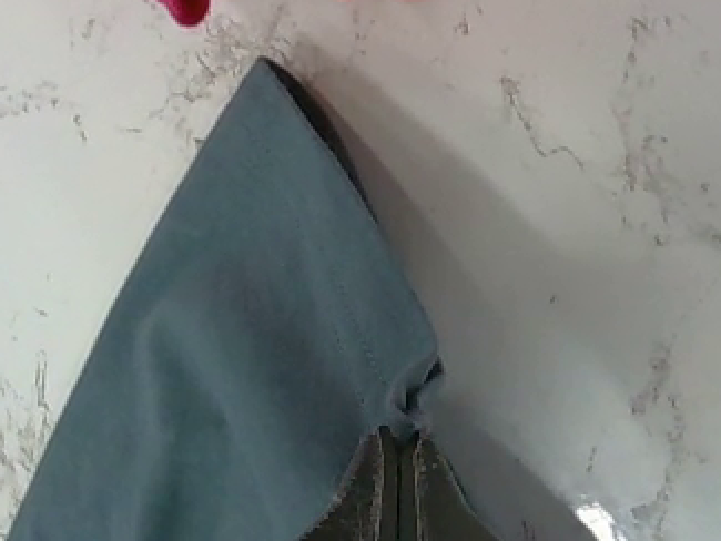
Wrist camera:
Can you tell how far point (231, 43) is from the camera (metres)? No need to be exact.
About 0.25 m.
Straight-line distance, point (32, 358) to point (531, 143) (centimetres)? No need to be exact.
About 19 cm.
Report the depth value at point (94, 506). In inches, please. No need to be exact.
About 10 in.
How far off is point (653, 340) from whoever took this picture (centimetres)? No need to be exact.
About 18 cm.
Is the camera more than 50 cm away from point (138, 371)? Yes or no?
No.
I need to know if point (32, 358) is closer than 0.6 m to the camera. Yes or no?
Yes.
